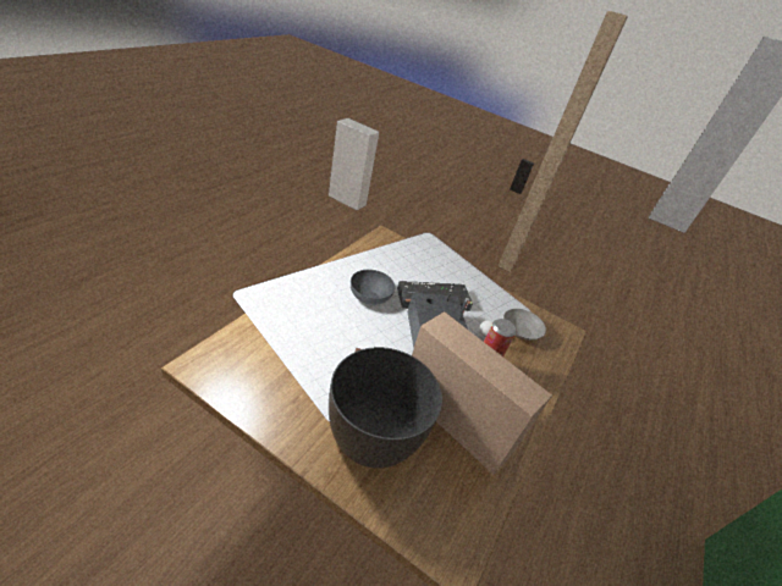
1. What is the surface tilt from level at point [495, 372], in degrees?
0°
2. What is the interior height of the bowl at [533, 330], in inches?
1 inch
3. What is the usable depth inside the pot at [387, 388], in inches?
5 inches
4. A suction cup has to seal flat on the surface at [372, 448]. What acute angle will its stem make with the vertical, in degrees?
87°
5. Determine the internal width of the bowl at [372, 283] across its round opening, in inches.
4 inches
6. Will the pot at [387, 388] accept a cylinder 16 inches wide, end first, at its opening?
nope
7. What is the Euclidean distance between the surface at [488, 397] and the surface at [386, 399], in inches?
9 inches
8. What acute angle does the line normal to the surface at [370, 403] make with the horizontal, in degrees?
90°
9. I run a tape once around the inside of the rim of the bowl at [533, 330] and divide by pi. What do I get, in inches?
4 inches
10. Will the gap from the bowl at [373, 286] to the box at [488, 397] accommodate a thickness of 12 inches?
nope
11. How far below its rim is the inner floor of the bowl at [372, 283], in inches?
2 inches
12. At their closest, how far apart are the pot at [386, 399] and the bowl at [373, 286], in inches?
9 inches
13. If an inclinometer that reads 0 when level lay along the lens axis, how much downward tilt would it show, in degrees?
39°
